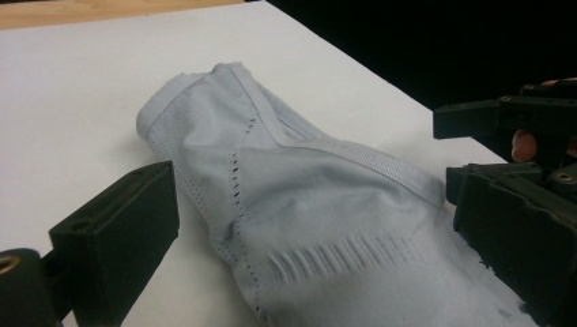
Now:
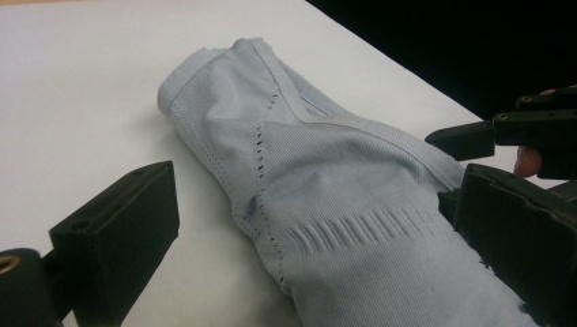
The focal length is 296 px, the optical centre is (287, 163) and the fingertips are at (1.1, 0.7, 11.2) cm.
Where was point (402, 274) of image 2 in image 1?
[374, 304]
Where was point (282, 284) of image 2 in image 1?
[258, 313]
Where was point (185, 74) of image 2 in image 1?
[163, 99]
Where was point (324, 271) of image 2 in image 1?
[298, 301]
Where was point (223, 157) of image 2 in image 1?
[200, 184]
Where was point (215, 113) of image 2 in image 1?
[192, 140]
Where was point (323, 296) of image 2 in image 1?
[296, 325]
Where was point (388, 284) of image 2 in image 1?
[360, 314]
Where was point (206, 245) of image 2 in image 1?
[183, 274]
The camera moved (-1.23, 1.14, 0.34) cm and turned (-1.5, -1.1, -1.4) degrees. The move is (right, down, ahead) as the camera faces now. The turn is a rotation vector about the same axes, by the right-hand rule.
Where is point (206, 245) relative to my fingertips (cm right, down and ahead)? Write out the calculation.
In image 1: (183, 274)
Lens distortion: small
Without the rotation = (183, 274) rotated by (1.5, 1.1, 1.4) degrees = (188, 262)
Parallax in x = 188 − 206 = -18 px
Pixels from centre = 188 − 287 = -99 px
Depth = (focal length × move right − pixels from centre × move ahead) / parallax = (296 × (-1.23) − (-99) × 0.34) / (-18) = (-364.08 − (-33.66)) / (-18) = -330.42 / (-18) = 18.4 cm
Right of the camera = (x − centre x) × depth / focal length = (206 − 287) × 18.4 / 296 = -5.0 cm
Down from the camera = (y − centre y) × depth / focal length = (245 − 163) × 18.4 / 296 = 5.1 cm
Offset = (right, down, depth) − fingertips = (-5.0, 5.1, 18.4) − (1.1, 0.7, 11.2) = (-6.1, 4.4, 7.2) cm
Would the fingertips close on that exact spot? no
